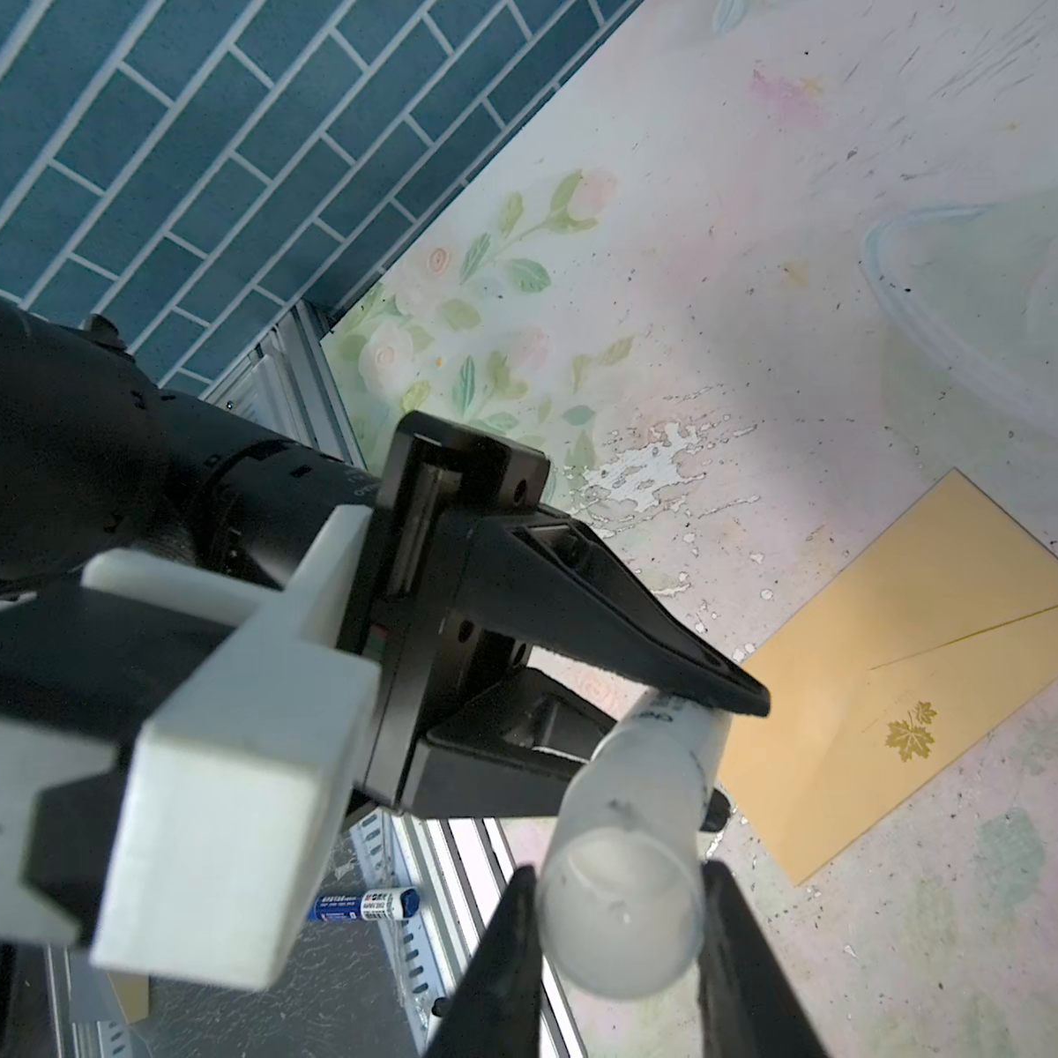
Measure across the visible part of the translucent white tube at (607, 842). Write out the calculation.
Actual span ≈ 2.1 cm
Edges: (553, 835), (697, 854)
Span in the image = √((697 − 553)² + (854 − 835)²) = 145 px
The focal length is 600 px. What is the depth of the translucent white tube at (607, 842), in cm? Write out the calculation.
Depth = focal length × actual span / span in the image = 600 × 2.1 / 145 = 8.7 cm
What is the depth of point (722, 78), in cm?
45.9
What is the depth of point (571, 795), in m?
0.097
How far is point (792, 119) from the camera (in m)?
0.429
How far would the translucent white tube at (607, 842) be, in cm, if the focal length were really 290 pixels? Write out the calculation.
Depth = focal length × actual span / span in the image = 290 × 2.1 / 145 = 4.2 cm
